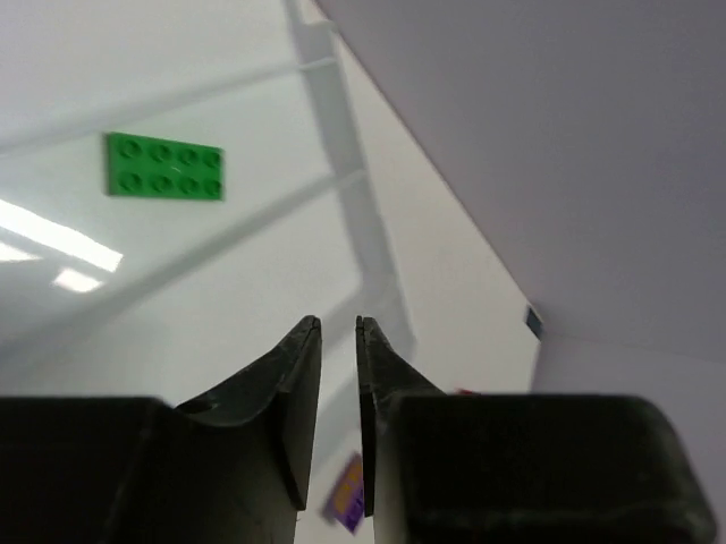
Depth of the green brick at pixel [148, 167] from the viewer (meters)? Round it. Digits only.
0.23
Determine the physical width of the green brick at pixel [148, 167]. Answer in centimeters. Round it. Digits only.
3
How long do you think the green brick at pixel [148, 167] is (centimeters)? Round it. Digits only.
6
